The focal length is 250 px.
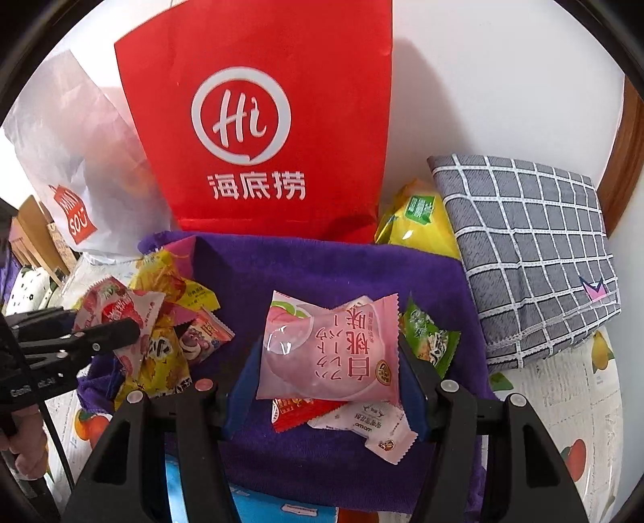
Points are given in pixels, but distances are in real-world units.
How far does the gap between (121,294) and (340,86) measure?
0.709 feet

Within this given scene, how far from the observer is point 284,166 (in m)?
0.18

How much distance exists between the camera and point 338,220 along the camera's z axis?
225mm

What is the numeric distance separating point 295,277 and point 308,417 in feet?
0.45

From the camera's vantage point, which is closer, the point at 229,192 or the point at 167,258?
the point at 167,258

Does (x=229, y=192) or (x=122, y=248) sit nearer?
(x=229, y=192)

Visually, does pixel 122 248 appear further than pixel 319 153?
Yes

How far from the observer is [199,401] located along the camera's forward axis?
0.06 m

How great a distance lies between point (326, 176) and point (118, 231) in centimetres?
25.8

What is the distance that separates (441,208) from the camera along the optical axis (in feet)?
0.78

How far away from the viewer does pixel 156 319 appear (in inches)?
5.95

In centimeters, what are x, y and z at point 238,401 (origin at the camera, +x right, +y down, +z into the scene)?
(-3.1, 4.5, 7.4)

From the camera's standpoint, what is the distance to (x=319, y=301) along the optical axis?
22.7 centimetres

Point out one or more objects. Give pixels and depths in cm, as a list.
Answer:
- grey checked cushion [523,249]: 20.2 cm

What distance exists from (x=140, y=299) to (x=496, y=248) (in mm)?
307

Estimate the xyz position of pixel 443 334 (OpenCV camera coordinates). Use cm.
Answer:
(9.7, 5.1, 18.6)

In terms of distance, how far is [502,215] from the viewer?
0.705ft

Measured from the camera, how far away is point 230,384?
2.95 inches
